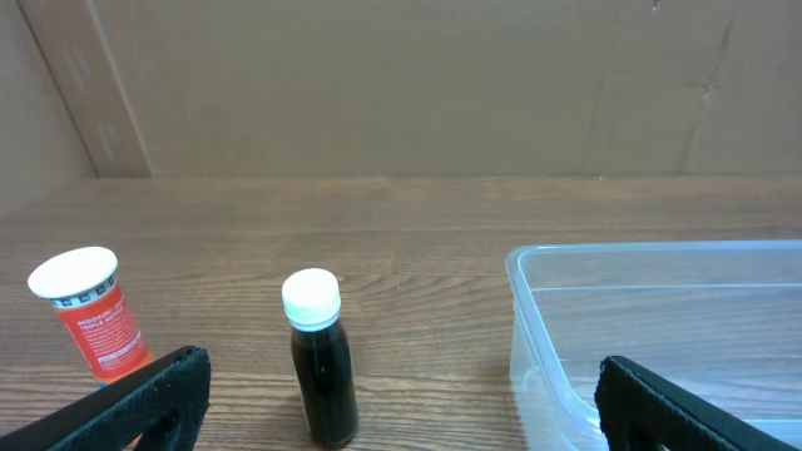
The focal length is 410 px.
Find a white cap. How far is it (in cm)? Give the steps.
Location: (310, 288)
Opposite edges: (284, 304), (339, 295)
Span in pixels = √((339 - 284)² + (304 - 295)²) = 56 px
Actual span ≈ 2.8 cm
Distance = focal length · actual span / span in pixels = 410 · 2.8 / 56 = 20.5 cm
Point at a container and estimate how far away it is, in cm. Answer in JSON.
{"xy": [683, 306], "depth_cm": 27.2}
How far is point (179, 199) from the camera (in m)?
0.567
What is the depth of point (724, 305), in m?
0.274
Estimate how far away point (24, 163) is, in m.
0.556
